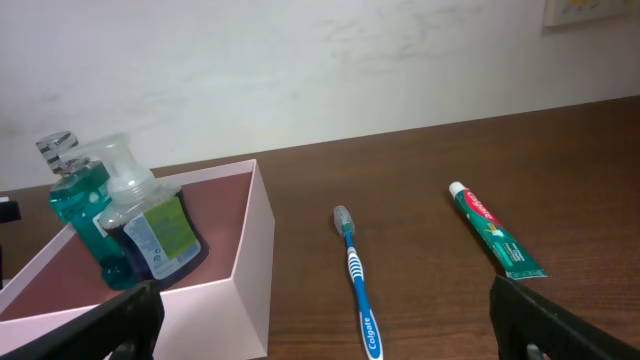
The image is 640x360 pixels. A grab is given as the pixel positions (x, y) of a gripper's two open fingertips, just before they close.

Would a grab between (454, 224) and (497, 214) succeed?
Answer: Yes

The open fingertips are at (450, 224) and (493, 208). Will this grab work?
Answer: Yes

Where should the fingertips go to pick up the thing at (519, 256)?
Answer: [[456, 235], [512, 223]]

